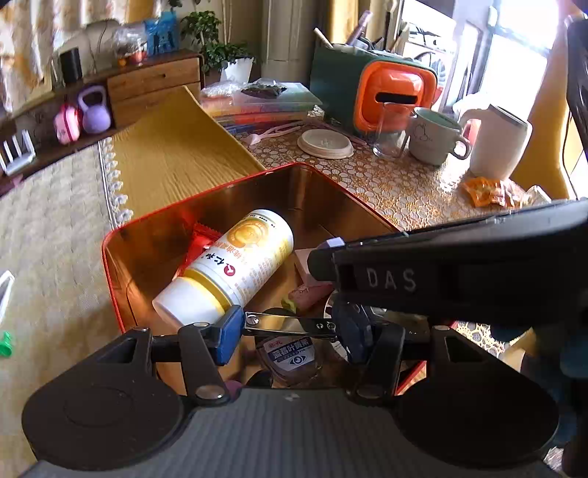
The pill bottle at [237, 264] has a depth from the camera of 16.7cm.
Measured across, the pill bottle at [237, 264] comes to 4.3cm.
